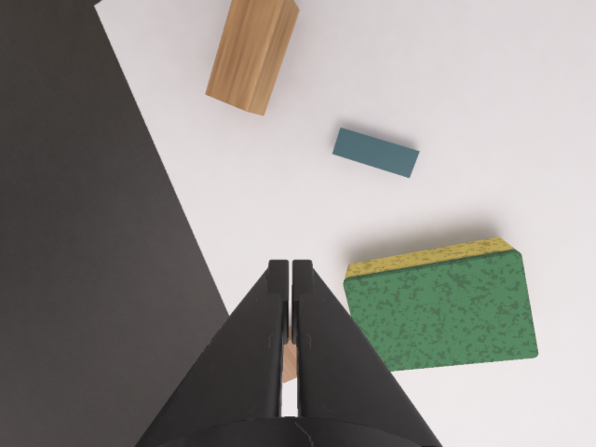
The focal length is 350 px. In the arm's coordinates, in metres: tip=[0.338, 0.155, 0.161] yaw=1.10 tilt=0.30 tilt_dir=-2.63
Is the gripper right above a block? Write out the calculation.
Block: at (375, 153)
Where the gripper would land: (335, 214)
Offset right in the picture ≈ 0.026 m
Offset up in the picture ≈ 0.044 m
Picture right, in the arm's axes = (cos(yaw), sin(yaw)) = (cos(1.10), sin(1.10)) = (0.454, 0.891)
Picture up, in the arm's axes = (-sin(yaw), cos(yaw)) = (-0.891, 0.454)
Move = offset right × picture right + offset up × picture up = 0.026 × (0.454, 0.891) + 0.044 × (-0.891, 0.454) = (-0.027, 0.043) m
Target = tip + move = (0.338, 0.155) + (-0.027, 0.043) = (0.311, 0.198) m
Distance to move = √((-0.027)² + 0.043²) = 0.051 m
Lined up (within 0.02 m)? 0.051 ≥ 0.02, so no
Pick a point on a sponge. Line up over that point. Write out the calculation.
Sponge: at (444, 305)
Where the gripper would land: (335, 214)
Offset right in the picture ≈ 0.073 m
Offset up in the picture ≈ -0.046 m
Picture right, in the arm's axes = (cos(yaw), sin(yaw)) = (cos(1.10), sin(1.10)) = (0.454, 0.891)
Picture up, in the arm's axes = (-sin(yaw), cos(yaw)) = (-0.891, 0.454)
Move = offset right × picture right + offset up × picture up = 0.073 × (0.454, 0.891) + (-0.046) × (-0.891, 0.454) = (0.074, 0.044) m
Target = tip + move = (0.338, 0.155) + (0.074, 0.044) = (0.412, 0.199) m
Distance to move = √(0.074² + 0.044²) = 0.086 m
Lined up to begin with (within 0.02 m)? 0.086 ≥ 0.02, so no
